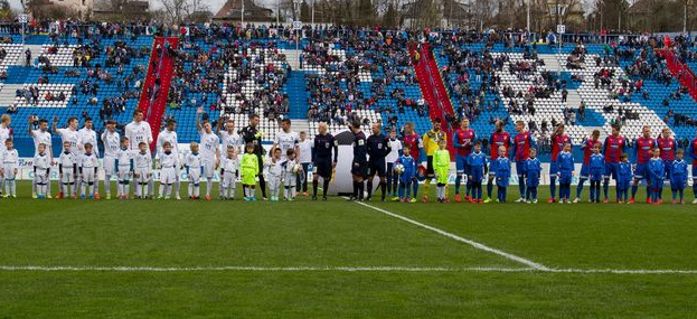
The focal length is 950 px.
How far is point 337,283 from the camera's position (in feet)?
29.1

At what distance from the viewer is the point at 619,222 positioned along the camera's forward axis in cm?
1701

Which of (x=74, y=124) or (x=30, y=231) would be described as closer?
(x=30, y=231)

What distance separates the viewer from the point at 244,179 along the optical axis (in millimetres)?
22762

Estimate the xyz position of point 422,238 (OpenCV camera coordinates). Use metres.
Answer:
(1.01, 1.09, 13.03)

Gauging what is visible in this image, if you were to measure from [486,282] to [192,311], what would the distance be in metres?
2.98

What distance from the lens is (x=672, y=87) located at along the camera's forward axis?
57.6 metres

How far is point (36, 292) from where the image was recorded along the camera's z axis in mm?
8246

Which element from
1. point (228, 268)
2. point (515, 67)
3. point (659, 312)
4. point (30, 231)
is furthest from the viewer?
point (515, 67)

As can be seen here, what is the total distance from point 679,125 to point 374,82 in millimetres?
17471

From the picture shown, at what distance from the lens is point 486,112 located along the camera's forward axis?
176 feet

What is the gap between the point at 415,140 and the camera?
78.2ft

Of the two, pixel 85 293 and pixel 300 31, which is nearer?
pixel 85 293

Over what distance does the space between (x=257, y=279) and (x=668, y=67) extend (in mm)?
55671

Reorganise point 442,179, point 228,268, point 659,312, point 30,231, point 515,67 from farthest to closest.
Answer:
1. point 515,67
2. point 442,179
3. point 30,231
4. point 228,268
5. point 659,312

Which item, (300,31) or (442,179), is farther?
(300,31)

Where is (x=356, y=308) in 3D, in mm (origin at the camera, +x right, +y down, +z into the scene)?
(63, 1200, 7653)

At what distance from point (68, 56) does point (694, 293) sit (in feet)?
174

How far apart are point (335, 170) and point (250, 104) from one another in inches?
1115

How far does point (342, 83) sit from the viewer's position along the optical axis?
183 ft

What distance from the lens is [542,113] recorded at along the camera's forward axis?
175 ft

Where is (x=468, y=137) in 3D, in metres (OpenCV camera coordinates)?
(2.99, -0.56, 23.69)

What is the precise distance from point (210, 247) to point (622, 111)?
46.1 m
